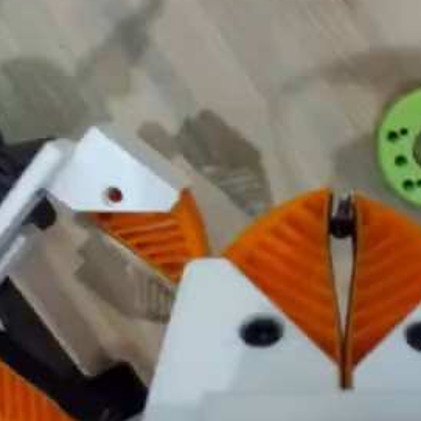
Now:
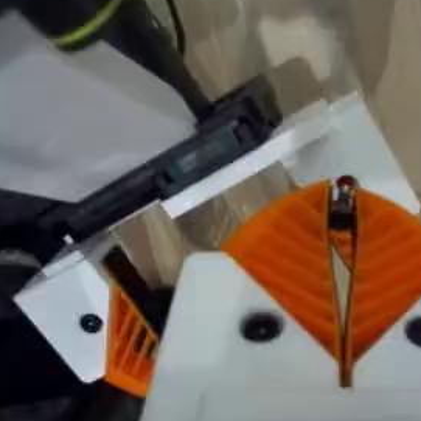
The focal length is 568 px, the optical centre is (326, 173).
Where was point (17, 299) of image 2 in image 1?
out of view
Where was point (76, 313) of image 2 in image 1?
out of view
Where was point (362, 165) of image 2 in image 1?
[114, 172]
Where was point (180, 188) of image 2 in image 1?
out of view
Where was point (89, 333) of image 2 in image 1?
out of view
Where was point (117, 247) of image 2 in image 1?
out of view
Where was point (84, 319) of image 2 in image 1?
out of view
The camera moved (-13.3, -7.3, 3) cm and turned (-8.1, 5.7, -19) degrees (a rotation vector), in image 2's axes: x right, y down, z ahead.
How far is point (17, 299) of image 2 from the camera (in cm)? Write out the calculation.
In image 1: out of view, so can't triangulate
Depth ~ 24.6 cm
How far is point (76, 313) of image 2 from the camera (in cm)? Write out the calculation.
In image 1: out of view, so can't triangulate
Depth ~ 25.2 cm
